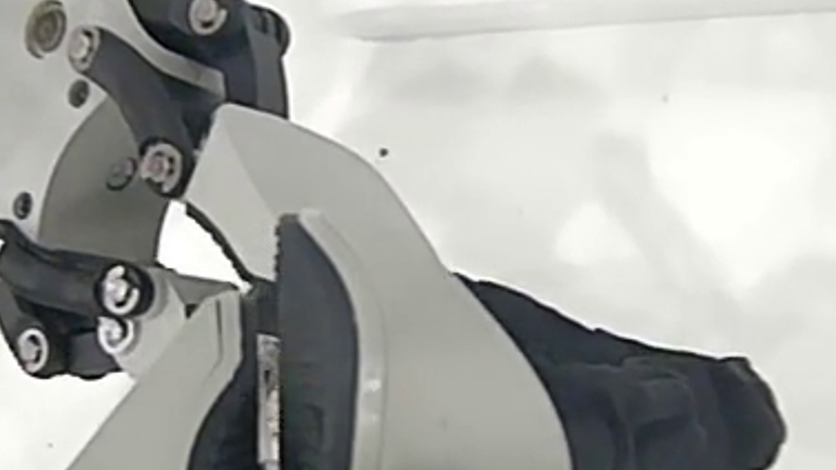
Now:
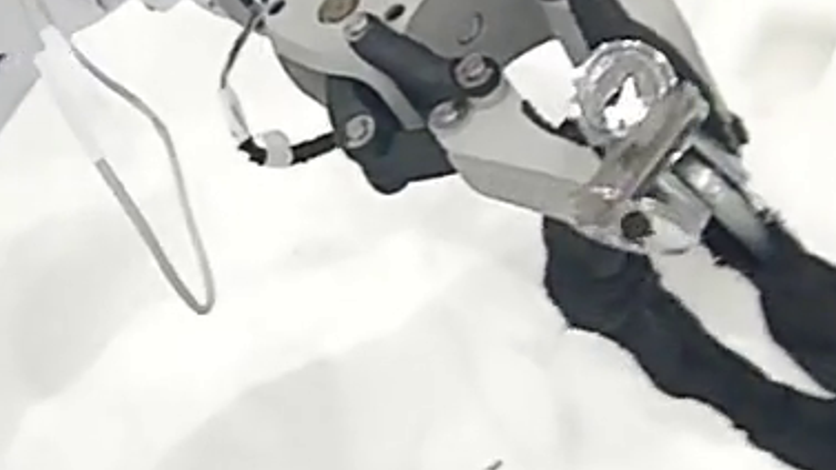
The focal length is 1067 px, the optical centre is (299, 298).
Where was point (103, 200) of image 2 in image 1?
out of view
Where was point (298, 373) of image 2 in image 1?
hidden
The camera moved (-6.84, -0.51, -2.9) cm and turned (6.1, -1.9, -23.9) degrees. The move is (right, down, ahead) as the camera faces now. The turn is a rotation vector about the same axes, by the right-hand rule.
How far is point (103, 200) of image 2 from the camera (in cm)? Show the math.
Same point in image 1: out of view, so can't triangulate
Depth by eye ≈ 76.2 cm
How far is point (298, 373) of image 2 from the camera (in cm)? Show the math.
Same point in image 1: hidden, so can't triangulate
Depth by eye ≈ 62.8 cm
